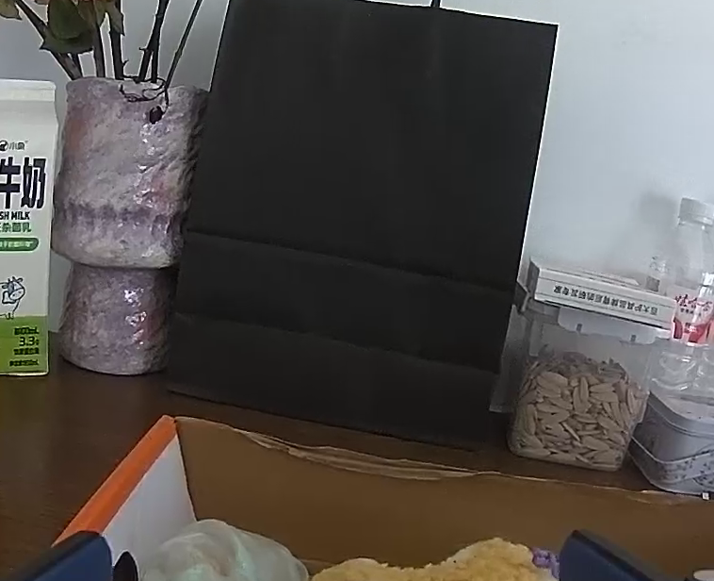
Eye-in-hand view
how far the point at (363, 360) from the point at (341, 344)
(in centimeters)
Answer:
around 2 cm
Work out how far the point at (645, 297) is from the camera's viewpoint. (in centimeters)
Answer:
around 45 cm
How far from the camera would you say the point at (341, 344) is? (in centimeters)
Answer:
around 53 cm
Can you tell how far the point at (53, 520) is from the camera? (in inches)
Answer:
around 13 in
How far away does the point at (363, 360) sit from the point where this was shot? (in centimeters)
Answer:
around 53 cm
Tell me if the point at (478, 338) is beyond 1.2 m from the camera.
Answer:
no
